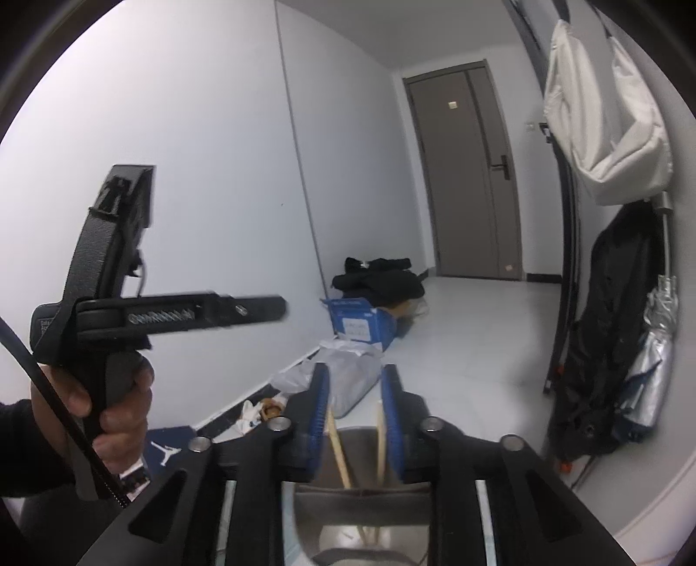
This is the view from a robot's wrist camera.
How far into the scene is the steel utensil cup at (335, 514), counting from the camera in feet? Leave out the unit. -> 0.5
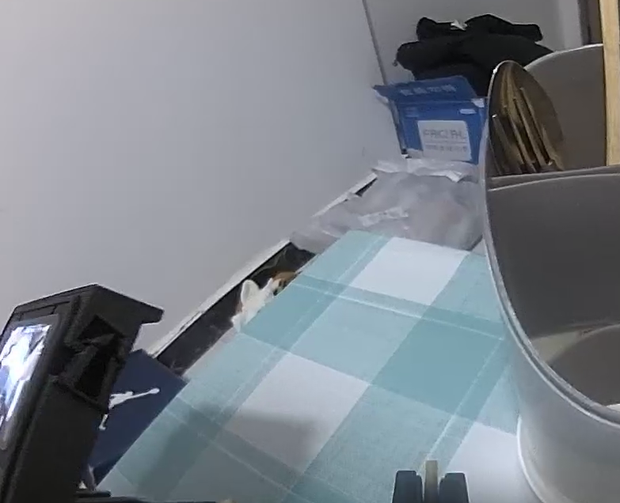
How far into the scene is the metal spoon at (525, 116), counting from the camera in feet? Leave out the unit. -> 0.5
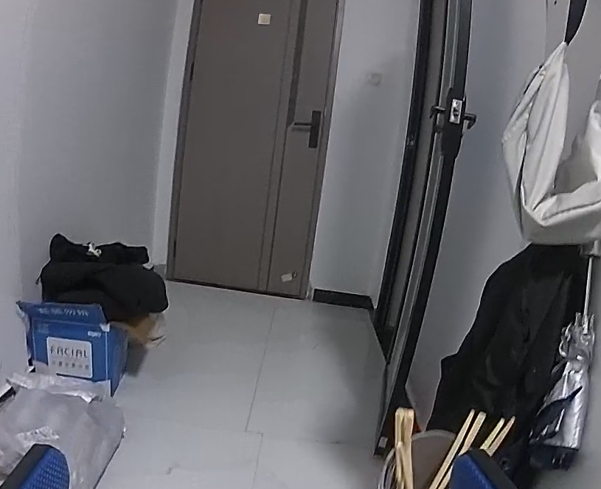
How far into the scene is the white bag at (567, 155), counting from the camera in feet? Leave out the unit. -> 2.0
